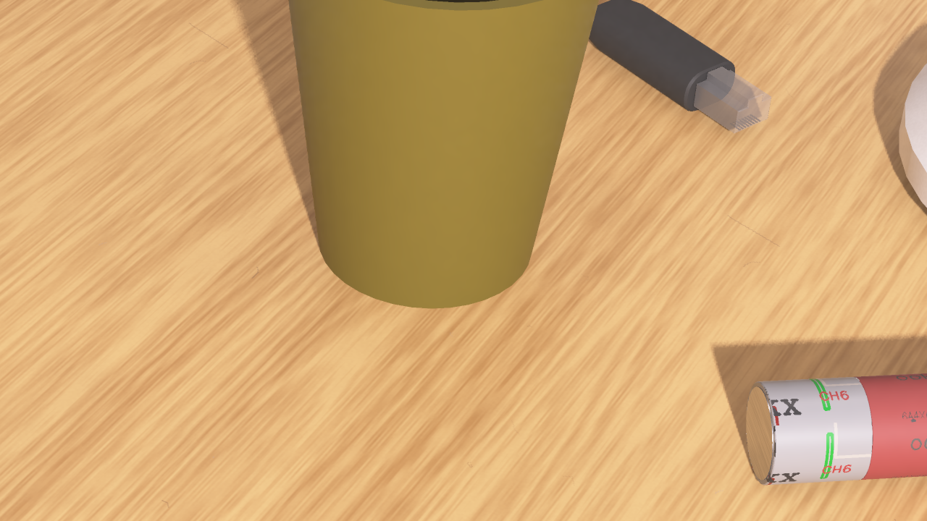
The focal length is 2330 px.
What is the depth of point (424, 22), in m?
0.457
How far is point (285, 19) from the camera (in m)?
0.605
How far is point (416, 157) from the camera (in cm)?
48.2
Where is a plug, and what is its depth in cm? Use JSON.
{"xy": [677, 64], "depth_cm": 57.9}
